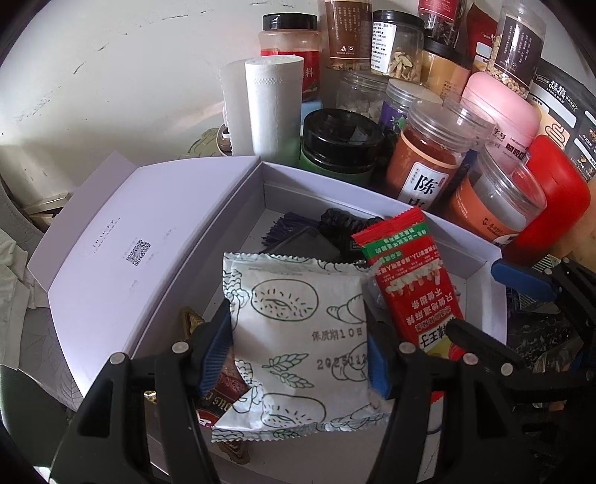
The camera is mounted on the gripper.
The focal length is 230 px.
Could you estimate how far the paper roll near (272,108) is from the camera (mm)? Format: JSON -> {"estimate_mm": 170}
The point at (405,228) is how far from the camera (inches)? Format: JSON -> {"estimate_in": 6.0}
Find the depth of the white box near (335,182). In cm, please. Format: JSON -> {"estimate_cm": 17.2}
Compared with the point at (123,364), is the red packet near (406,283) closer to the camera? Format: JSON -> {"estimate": false}
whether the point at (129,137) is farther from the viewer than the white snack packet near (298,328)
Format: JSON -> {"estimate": true}
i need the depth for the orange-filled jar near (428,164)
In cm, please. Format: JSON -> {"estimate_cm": 15.4}
